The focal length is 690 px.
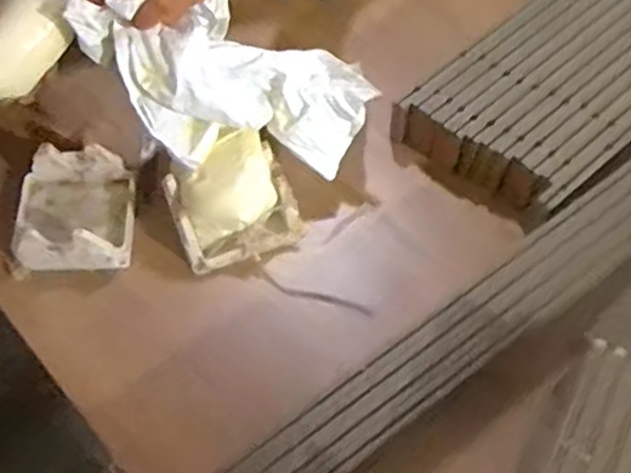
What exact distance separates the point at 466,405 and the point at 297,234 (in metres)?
0.218

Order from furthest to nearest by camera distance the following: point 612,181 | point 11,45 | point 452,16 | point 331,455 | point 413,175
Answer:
1. point 452,16
2. point 413,175
3. point 612,181
4. point 11,45
5. point 331,455

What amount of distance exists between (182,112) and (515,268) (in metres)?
0.307

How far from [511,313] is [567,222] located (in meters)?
0.106

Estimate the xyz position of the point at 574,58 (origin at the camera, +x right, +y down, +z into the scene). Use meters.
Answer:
(0.258, -0.177, 0.691)

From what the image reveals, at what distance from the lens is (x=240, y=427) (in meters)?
0.602

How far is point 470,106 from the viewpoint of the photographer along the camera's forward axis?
66.4 cm

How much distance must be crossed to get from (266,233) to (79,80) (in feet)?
0.869

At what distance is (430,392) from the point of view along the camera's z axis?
1.748 ft

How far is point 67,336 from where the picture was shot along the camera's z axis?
614 millimetres

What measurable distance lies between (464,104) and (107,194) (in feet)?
1.188

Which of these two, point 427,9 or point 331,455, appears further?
point 427,9

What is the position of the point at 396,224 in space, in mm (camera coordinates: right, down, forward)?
(80, -11, 684)

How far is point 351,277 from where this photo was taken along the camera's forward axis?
2.143 feet

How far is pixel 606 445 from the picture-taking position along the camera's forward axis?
452mm

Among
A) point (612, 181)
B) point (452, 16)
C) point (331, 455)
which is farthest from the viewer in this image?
point (452, 16)

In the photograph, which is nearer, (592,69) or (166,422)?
(166,422)

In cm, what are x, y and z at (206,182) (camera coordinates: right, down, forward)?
(-9.9, -4.9, 62.9)

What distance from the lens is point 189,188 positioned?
2.059 ft

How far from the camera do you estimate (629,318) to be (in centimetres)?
59.4

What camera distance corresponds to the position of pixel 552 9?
0.722 metres

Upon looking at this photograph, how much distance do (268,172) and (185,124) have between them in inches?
3.41

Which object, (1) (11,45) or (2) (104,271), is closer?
(1) (11,45)
